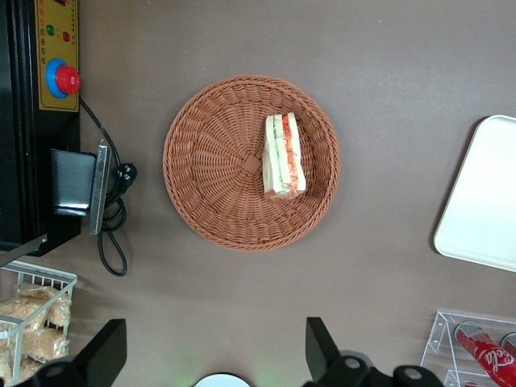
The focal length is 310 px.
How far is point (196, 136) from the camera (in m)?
0.546
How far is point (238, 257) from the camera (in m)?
0.608
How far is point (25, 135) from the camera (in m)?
0.435
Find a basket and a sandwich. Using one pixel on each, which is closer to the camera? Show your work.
Basket: pixel (209, 162), depth: about 55.8 cm
Sandwich: pixel (285, 156), depth: about 47.2 cm
Depths: 47.2 < 55.8
Answer: sandwich
